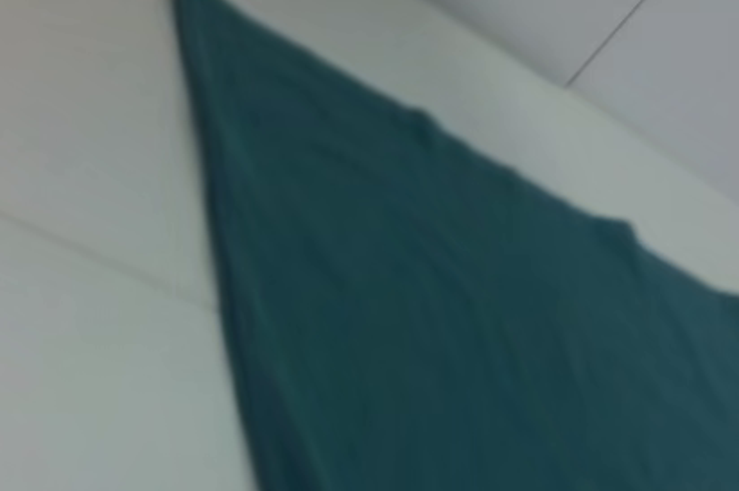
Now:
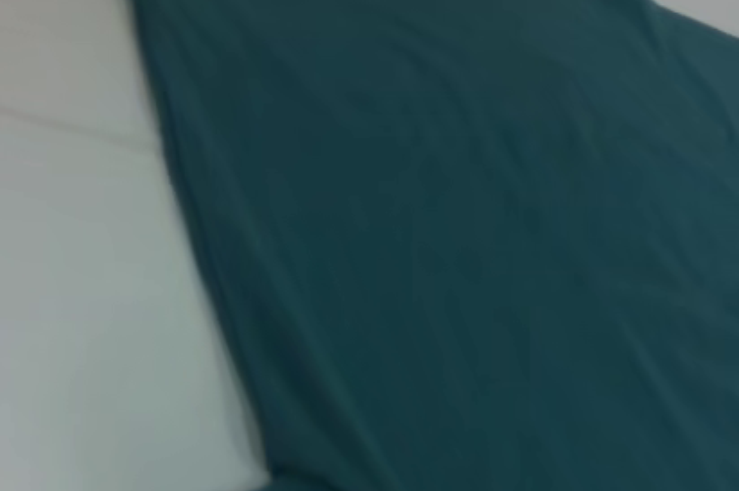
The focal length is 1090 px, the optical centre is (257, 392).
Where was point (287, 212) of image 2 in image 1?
[319, 379]
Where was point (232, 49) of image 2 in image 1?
[285, 230]
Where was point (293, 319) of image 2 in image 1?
[317, 474]
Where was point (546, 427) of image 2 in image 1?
out of view
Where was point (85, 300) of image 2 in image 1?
[145, 426]
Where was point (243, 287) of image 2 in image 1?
[276, 438]
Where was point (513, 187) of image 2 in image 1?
[510, 389]
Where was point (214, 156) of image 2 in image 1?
[262, 320]
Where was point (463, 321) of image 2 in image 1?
out of view
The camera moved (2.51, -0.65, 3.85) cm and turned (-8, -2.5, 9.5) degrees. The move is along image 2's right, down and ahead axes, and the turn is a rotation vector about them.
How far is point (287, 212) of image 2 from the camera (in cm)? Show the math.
Same point in image 1: (319, 379)
Lens distortion: small
Corrected for the turn = (319, 379) rotated by (8, 2.5, -9.5) degrees = (352, 212)
Shift in x = 352 - 287 = 65 px
Pixels from centre = 352 - 257 = 95 px
Depth = (focal length × move right - pixels from centre × move ahead) / shift = (1090 × 2.51 - 95 × 3.85) / 65 = (2735.9 - 365.75) / 65 = 2370.15 / 65 = 36.5 cm
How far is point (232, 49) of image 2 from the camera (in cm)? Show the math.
Same point in image 1: (285, 230)
Lens distortion: small
Corrected for the turn = (285, 230) rotated by (8, 2.5, -9.5) degrees = (293, 64)
Shift in x = 293 - 232 = 61 px
Pixels from centre = 293 - 257 = 36 px
Depth = (focal length × move right - pixels from centre × move ahead) / shift = (1090 × 2.51 - 36 × 3.85) / 61 = (2735.9 - 138.6) / 61 = 2597.3 / 61 = 42.6 cm
